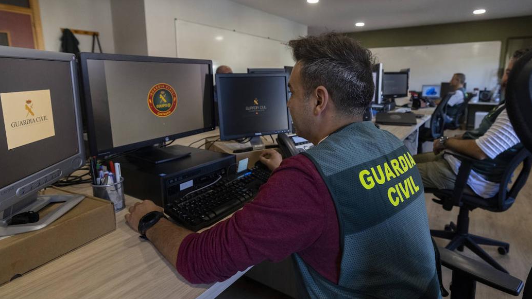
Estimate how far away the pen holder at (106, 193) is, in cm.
104.4
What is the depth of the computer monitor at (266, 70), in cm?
225.1
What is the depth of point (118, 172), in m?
1.039
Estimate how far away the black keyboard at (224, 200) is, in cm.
105.9
